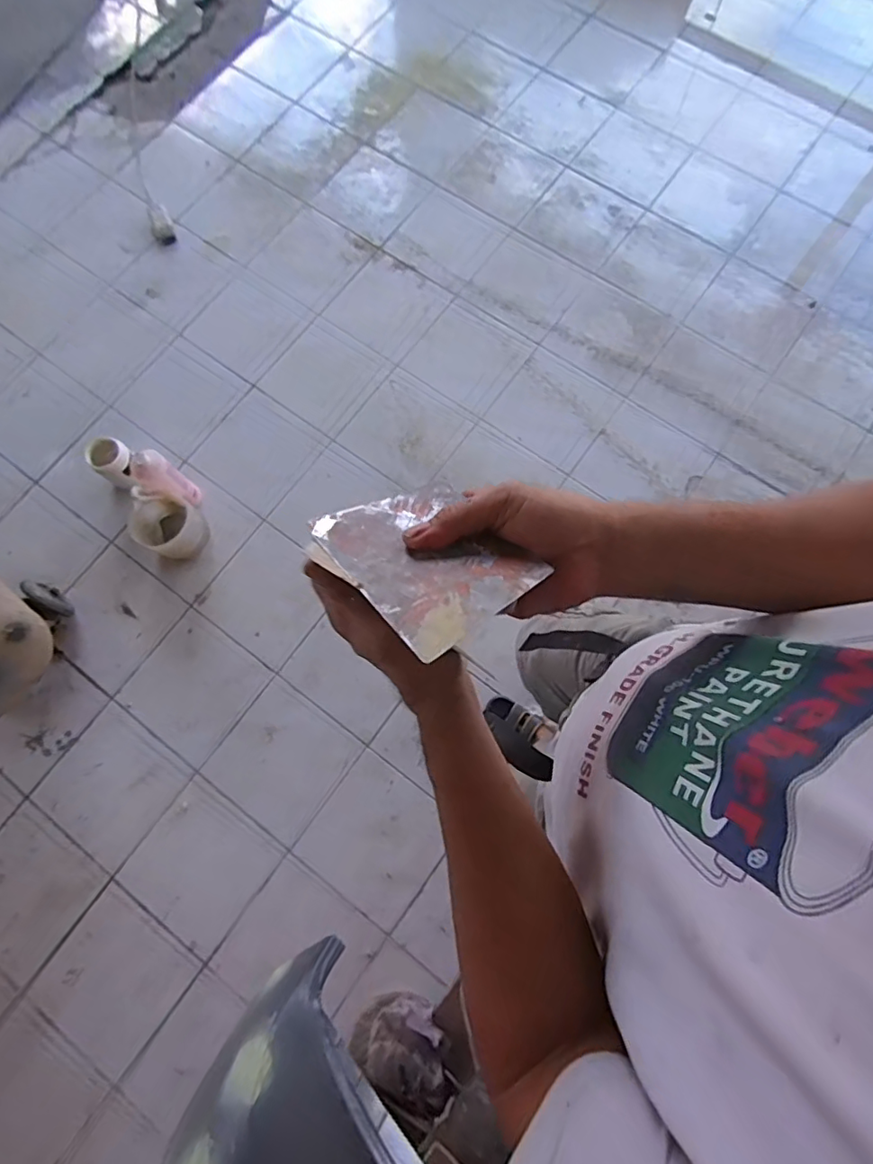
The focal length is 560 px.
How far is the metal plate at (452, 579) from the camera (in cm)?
33.1
